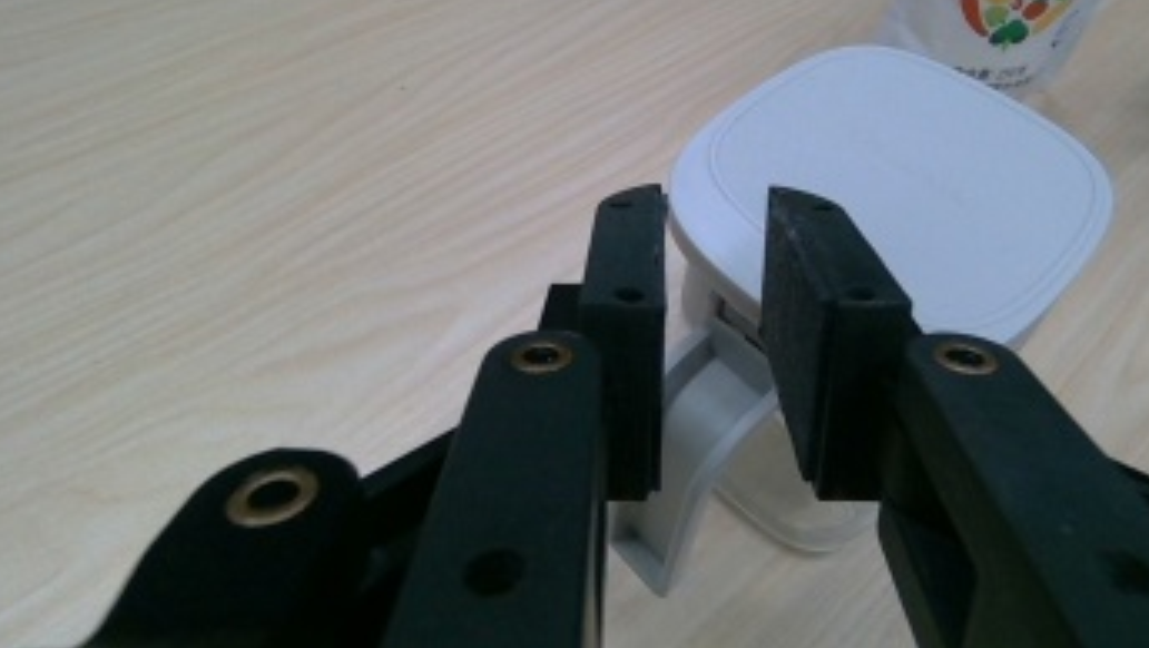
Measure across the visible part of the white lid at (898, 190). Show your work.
True size ≈ 8.0 cm
Endpoints: (675, 170), (1110, 210)
Apparent size = √((1110 - 675)² + (210 - 170)²) = 437 px
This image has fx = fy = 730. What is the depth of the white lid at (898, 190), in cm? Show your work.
Depth = focal length · true size / apparent size = 730 · 8.0 / 437 = 13.4 cm
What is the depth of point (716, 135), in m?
0.146
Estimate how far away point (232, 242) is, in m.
0.271
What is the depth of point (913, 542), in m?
0.077
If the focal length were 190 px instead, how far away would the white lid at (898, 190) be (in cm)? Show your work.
Depth = focal length · true size / apparent size = 190 · 8.0 / 437 = 3.5 cm
